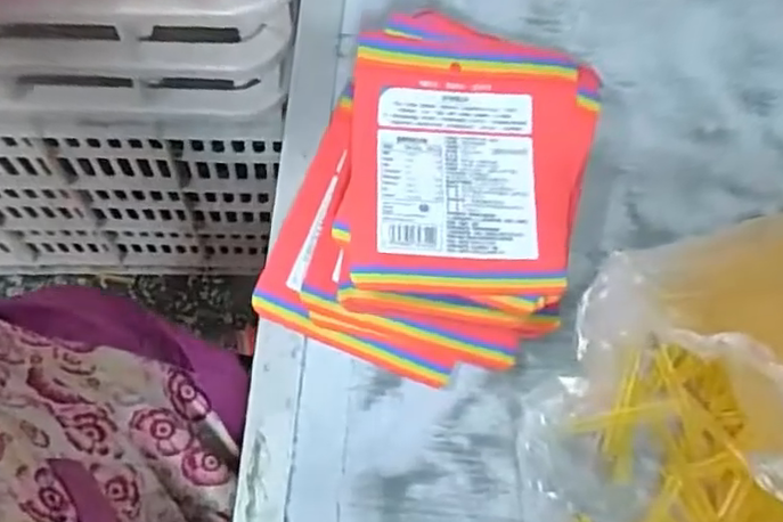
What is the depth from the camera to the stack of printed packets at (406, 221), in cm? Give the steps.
Edge pixels: (519, 41), (387, 371)
Real size across the line of sight ≈ 18.7 cm
Size in the image = √((519 - 387)² + (371 - 41)²) = 355 px
Focal length ≈ 730 px
Depth = focal length · real size / size in the image = 730 · 18.7 / 355 = 38.5 cm
